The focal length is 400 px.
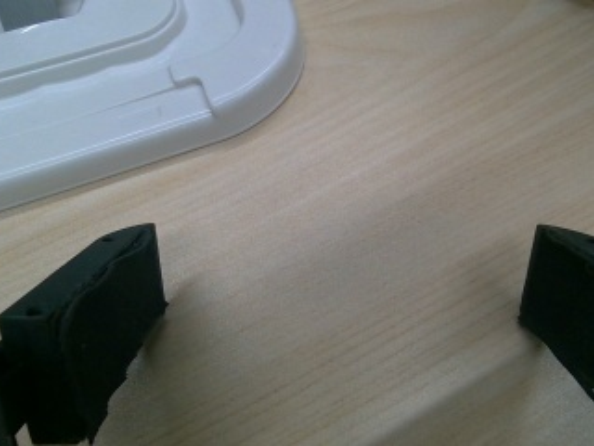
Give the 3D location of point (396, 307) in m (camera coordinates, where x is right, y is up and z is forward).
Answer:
(0.025, -0.021, 0.099)

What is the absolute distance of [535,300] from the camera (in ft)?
0.27

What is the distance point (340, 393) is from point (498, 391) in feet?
0.12

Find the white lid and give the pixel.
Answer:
(80, 103)

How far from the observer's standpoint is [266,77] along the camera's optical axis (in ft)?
0.39

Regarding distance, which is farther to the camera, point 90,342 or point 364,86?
point 364,86

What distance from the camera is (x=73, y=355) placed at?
6.1cm

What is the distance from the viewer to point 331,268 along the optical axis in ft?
0.34

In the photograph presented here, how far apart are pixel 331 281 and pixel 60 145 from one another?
0.274 feet

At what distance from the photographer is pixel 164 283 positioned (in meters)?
0.10

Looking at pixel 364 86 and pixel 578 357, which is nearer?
pixel 578 357

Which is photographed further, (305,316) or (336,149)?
(336,149)

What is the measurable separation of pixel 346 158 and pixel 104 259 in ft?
0.24

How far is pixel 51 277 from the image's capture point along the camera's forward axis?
68 mm

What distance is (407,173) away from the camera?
11.7 cm

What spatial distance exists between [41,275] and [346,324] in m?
0.08

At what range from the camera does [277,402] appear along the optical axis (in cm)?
9.0

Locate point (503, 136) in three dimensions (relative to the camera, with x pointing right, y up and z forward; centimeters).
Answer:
(6.4, 2.7, 12.2)
